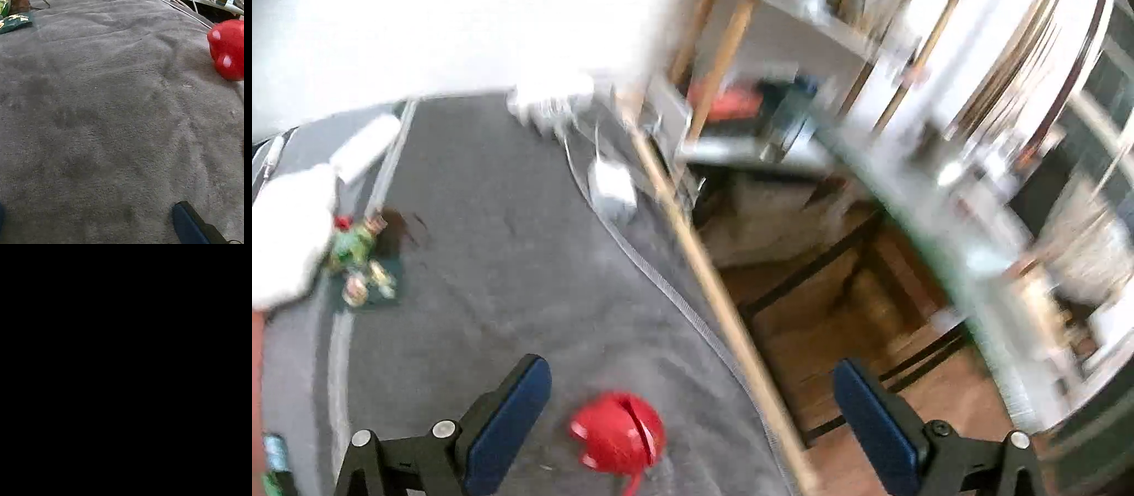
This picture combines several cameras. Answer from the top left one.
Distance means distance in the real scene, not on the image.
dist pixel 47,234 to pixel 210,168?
approx. 4.0 inches

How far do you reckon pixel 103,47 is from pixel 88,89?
approx. 2.4 inches

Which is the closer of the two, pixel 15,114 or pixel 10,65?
pixel 15,114

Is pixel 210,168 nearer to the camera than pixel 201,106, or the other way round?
pixel 210,168

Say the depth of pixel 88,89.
approx. 5.8 inches

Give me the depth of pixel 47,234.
approx. 3.3 inches

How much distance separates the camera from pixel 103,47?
approx. 7.4 inches

